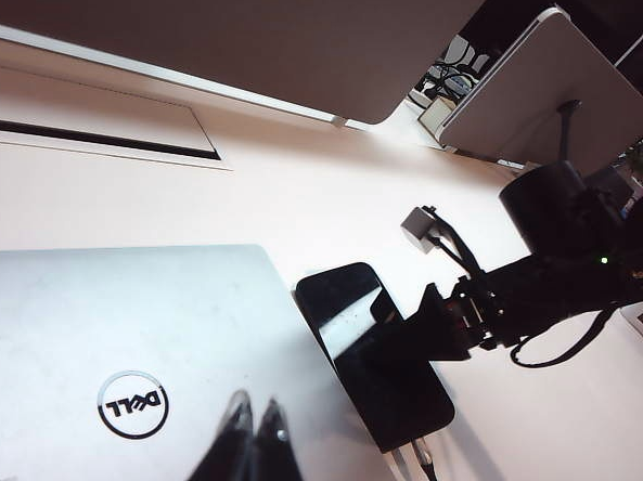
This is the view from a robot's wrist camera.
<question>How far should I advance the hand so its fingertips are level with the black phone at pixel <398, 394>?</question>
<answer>0.230 m.</answer>
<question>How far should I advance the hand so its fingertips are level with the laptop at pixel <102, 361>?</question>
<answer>0.144 m.</answer>
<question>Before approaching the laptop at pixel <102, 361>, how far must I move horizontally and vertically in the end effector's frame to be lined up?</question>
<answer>0.108 m left; 0.128 m down.</answer>
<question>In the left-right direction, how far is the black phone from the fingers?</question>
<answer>0.086 m right.</answer>
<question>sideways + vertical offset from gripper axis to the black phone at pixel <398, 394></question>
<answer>0.086 m right; 0.250 m down.</answer>
